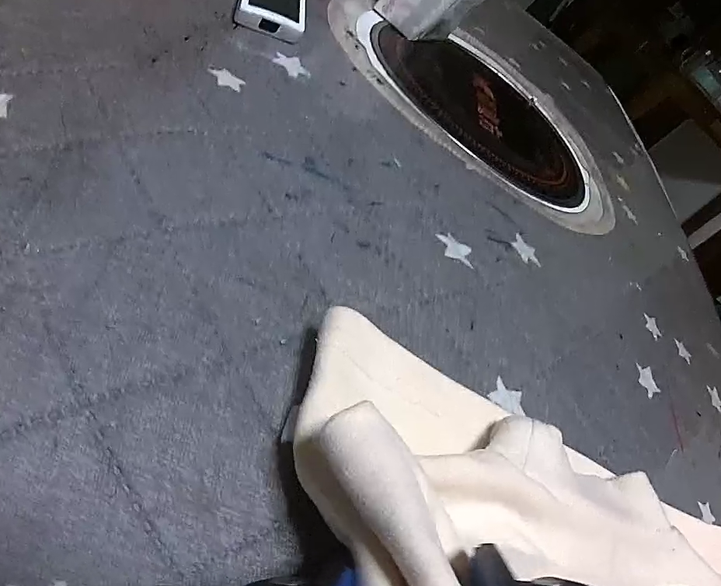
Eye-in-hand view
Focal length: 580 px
Along the viewing direction, how far away is the point at (276,333)? Tell me briefly.
Roughly 206 mm.

Compute the depth difference, the point at (500,350) minus the point at (419,561). Tell me briefly.
Around 150 mm, I think.

How far from the camera would you say the point at (527,112) is? Tell me briefly.
Roughly 555 mm.

Determine the distance from the point at (419,561) to the point at (500,350). Tell me briefly.
Looks like 163 mm.

Of the two, the point at (532,455) and the point at (371,521), which one is farther back? Answer in a sentence.
The point at (532,455) is more distant.

How far from the camera would you say the point at (586,561) is? Answer in a sentence.
I'd estimate 177 mm.

